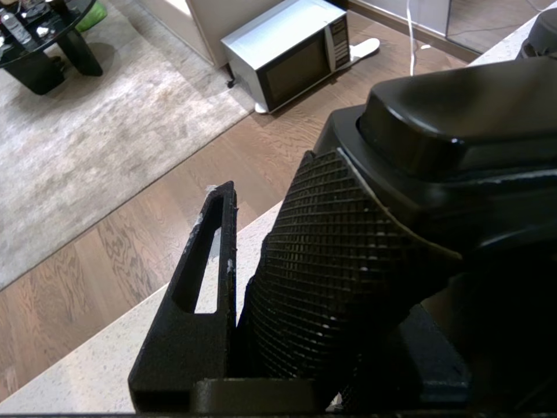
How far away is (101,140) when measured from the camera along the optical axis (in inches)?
84.48

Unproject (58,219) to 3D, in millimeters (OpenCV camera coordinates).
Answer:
(-1156, 52, 1860)

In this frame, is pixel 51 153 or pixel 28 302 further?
pixel 51 153

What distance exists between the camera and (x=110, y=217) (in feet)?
5.848

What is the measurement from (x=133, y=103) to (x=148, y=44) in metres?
0.616

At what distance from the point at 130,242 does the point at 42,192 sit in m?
0.798

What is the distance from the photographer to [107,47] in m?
2.766

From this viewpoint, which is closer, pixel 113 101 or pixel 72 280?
pixel 72 280

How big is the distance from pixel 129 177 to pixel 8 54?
3.741 feet

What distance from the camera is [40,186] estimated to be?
2050mm

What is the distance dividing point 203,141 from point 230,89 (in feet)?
1.269

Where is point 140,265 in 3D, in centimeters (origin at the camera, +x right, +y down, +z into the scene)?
(-60.2, 24.6, 157.6)

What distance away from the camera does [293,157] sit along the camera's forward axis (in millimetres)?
1688

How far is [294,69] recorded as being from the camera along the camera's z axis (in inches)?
68.31

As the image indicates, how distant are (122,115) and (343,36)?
53.64 inches

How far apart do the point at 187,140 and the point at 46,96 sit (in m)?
1.458

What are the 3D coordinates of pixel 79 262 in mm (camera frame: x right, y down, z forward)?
(-934, 251, 1664)

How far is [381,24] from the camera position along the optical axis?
201.6 centimetres

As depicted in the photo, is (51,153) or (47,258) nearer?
(47,258)

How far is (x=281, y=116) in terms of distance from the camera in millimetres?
1856

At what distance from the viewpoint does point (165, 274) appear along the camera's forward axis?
1.522m
